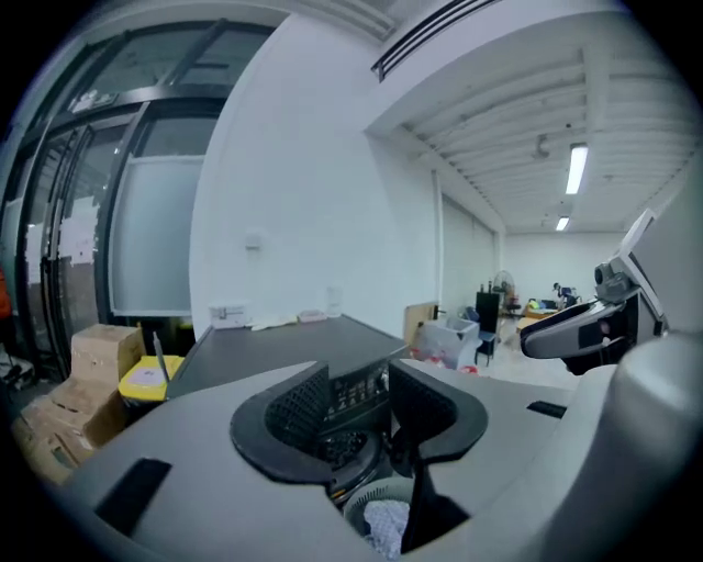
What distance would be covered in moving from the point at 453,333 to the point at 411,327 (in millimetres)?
438

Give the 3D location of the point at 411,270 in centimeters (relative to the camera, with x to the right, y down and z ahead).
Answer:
(57.5, -9.7, 167.5)

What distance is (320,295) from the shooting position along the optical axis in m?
1.156

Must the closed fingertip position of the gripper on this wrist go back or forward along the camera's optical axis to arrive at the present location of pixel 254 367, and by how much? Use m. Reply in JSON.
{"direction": "forward", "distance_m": 0.206}

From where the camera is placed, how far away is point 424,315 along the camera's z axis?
5.939ft

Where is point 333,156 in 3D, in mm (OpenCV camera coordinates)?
(-175, -971, 1126)

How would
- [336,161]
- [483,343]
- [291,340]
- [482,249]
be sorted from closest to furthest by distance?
[291,340], [336,161], [483,343], [482,249]

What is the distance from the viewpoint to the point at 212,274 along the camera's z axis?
0.784 m

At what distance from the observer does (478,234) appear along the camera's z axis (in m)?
3.161

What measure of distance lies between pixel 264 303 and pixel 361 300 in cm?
73.4

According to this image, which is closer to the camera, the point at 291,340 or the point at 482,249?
the point at 291,340

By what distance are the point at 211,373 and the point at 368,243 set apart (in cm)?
127.5

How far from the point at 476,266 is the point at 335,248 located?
10.748 feet

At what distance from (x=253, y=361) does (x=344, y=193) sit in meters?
1.234

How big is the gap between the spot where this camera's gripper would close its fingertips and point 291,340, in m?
0.443

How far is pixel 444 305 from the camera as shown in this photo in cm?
231.8

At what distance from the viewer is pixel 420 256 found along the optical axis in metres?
1.753

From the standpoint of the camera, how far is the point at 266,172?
2.930 feet

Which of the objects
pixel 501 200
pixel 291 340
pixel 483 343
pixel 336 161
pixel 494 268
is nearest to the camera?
pixel 291 340

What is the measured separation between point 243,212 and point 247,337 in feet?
2.549

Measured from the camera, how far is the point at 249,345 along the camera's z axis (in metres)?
0.421

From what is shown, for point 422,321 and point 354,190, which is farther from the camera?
point 422,321

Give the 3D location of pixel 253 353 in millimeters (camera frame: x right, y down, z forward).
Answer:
(-267, 194, 374)

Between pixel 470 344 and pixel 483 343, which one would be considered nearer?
pixel 470 344

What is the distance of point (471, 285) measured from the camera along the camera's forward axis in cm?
294.0

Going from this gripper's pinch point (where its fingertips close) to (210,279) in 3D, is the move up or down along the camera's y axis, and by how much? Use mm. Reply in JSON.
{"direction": "up", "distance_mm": 57}

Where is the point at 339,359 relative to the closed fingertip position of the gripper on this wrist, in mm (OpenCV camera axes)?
(-46, 141, 272)
